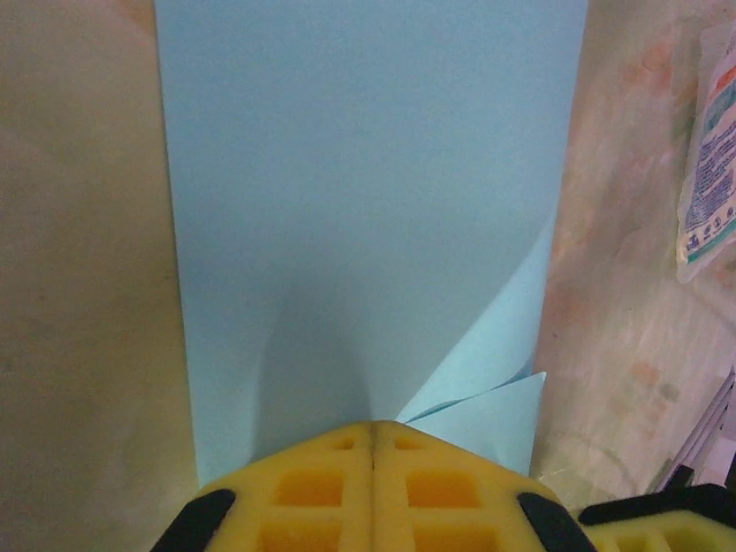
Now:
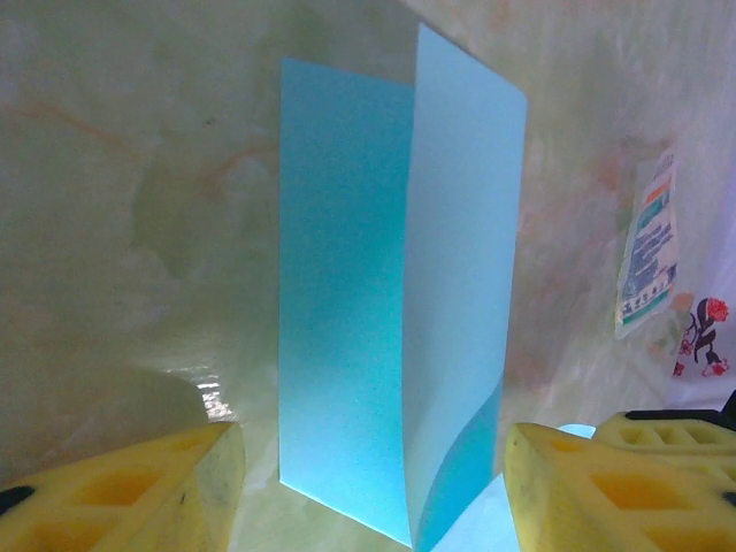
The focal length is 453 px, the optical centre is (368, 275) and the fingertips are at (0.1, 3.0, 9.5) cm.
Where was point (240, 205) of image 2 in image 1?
out of view
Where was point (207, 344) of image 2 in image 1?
out of view
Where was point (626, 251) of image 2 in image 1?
[688, 164]
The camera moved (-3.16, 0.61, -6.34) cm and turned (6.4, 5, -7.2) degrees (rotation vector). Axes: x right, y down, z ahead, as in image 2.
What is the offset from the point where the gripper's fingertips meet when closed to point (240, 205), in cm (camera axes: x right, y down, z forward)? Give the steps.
In image 1: out of view, so can't triangulate
Estimated depth ≈ 9.1 cm
Right of the camera = (x − centre x) × depth / focal length = (240 − 368) × 9.1 / 453 = -2.6 cm
Down from the camera = (y − centre y) × depth / focal length = (205 − 275) × 9.1 / 453 = -1.4 cm
Offset = (right, down, depth) − fingertips = (-2.6, -1.4, 9.1) − (0.1, 3.0, 9.5) = (-2.7, -4.4, -0.4) cm
Would closing now pinch that exact spot? no
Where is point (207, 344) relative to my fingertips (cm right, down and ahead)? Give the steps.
In image 1: out of view, so can't triangulate
Estimated depth ≈ 9.2 cm
Right of the camera = (x − centre x) × depth / focal length = (207 − 368) × 9.2 / 453 = -3.3 cm
Down from the camera = (y − centre y) × depth / focal length = (344 − 275) × 9.2 / 453 = 1.4 cm
Offset = (right, down, depth) − fingertips = (-3.3, 1.4, 9.2) − (0.1, 3.0, 9.5) = (-3.4, -1.6, -0.3) cm
Would closing now pinch that exact spot? maybe
